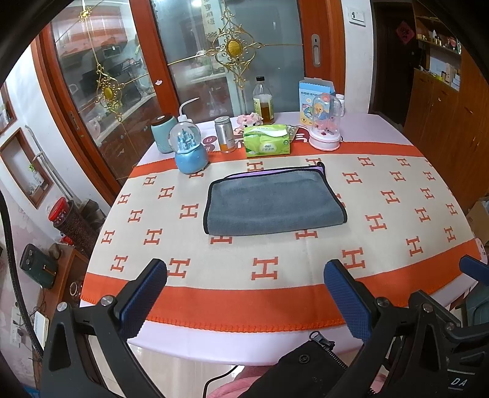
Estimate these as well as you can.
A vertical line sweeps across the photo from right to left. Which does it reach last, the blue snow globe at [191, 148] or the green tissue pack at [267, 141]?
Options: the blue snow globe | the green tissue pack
the blue snow globe
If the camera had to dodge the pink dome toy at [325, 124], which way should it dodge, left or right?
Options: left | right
left
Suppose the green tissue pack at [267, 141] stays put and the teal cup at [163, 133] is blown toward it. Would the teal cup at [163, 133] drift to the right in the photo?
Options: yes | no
yes
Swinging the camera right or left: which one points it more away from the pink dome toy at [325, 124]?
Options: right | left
left
